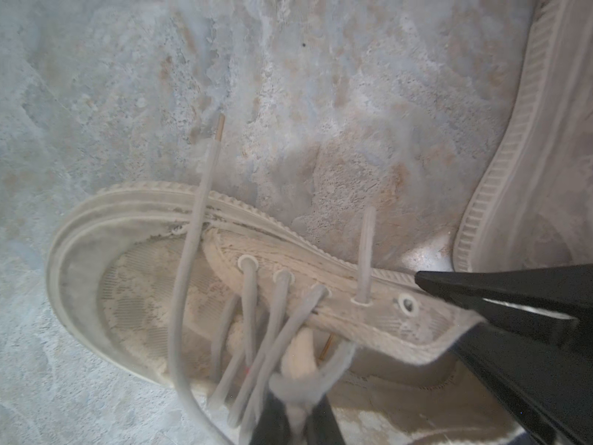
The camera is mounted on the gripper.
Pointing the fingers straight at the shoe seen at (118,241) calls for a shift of 9.0 centimeters left and 2.8 centimeters up.
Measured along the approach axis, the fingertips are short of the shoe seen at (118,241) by 4.8 centimeters.
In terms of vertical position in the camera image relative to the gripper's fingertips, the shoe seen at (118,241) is further up.
